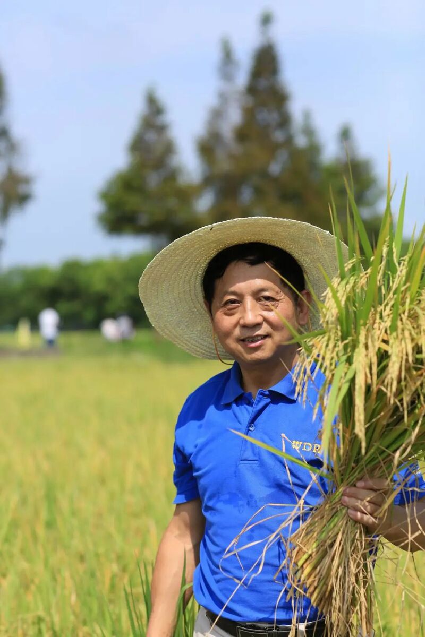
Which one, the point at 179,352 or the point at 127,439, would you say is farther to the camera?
the point at 179,352

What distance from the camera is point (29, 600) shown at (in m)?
3.15

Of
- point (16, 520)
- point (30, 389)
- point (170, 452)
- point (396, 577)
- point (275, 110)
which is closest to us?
point (396, 577)

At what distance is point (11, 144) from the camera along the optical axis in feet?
96.2

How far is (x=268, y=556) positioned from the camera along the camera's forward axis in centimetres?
167

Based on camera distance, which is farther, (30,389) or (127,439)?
(30,389)

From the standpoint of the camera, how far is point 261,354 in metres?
1.80

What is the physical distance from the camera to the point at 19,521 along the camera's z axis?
4340mm

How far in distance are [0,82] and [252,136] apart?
8871mm

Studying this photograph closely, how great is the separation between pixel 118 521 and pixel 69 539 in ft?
1.23

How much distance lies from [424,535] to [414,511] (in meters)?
0.07

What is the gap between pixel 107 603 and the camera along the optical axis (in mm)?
2729

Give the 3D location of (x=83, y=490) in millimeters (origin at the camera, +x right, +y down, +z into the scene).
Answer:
(-778, 1037, 5105)

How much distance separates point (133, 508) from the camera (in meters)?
4.58

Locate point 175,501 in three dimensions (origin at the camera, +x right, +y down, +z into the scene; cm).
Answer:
(-9, 43, 198)

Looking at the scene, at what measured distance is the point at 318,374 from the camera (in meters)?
1.81

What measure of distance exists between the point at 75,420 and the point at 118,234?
2062 centimetres

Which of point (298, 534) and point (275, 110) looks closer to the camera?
point (298, 534)

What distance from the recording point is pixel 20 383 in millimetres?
12797

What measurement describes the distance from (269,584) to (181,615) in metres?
0.35

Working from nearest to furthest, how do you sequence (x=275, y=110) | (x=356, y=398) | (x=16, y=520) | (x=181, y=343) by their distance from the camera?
1. (x=356, y=398)
2. (x=181, y=343)
3. (x=16, y=520)
4. (x=275, y=110)

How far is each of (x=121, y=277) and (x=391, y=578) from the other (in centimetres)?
4061

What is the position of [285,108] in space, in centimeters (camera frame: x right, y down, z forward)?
(250, -722, 2900)
